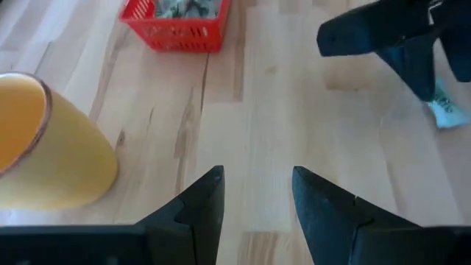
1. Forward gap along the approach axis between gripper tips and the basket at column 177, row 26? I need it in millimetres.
That'd be 174 mm.
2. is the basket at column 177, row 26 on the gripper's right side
No.
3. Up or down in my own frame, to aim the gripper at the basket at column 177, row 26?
Shift up.
